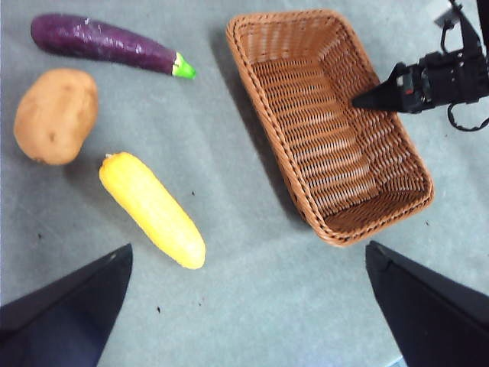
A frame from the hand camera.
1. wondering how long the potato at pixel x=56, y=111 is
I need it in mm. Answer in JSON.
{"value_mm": 91}
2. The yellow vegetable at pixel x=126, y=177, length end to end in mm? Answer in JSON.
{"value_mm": 135}
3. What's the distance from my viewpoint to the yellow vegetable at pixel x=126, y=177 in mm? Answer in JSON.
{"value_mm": 316}
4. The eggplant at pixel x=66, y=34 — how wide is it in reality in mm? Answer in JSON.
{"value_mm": 37}
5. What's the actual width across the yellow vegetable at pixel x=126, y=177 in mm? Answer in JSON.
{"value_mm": 39}
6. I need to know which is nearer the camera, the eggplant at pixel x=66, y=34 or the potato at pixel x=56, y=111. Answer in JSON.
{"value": "potato"}
